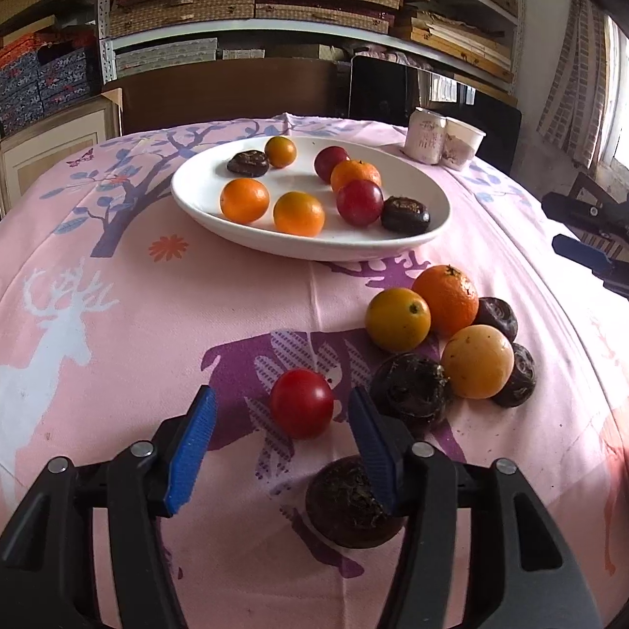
In which direction, leftward or rightward from the camera, would a sideways sweep of the red round fruit near <300, 398> bring it into contact with the yellow fruit near <477, 359>? Return JSON. -> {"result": "rightward"}
If the image were rotated by 180 degrees, would the yellow fruit near <477, 359> lie to the left or right of the red round fruit near <300, 398>? Return JSON. -> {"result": "left"}
